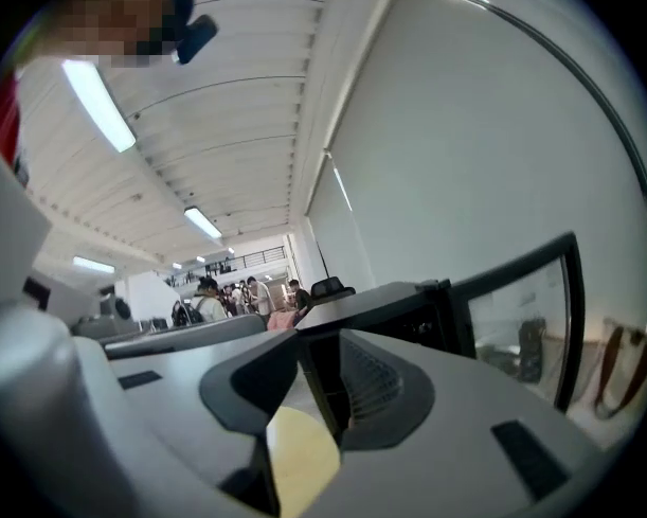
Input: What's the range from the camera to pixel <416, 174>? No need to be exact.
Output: 78 centimetres.
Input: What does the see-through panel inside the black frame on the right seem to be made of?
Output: It seems to be made of clear plastic or glass.
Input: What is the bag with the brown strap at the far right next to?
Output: It is next to the pale wall.
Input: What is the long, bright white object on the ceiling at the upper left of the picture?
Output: A ceiling light.
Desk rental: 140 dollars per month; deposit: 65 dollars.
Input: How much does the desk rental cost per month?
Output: The desk rental costs 140 dollars per month.
